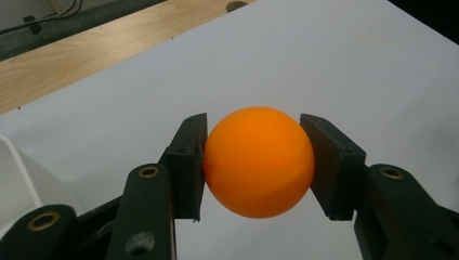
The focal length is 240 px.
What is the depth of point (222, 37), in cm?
34.9
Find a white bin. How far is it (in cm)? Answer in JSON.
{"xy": [33, 189], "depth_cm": 13.3}
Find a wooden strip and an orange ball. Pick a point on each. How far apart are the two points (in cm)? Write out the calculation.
Wooden strip: pixel (37, 73), depth ≈ 30.7 cm
Orange ball: pixel (259, 154), depth ≈ 7.9 cm
Difference in the image plane ≈ 27.5 cm
Depth difference = 30.7 - 7.9 = 22.8 cm
Straight-line distance = sqrt(difference in the image plane^2 + depth difference^2) = sqrt(27.5^2 + 22.8^2) = 35.7 cm
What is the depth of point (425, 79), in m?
0.354
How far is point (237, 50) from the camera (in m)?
0.340
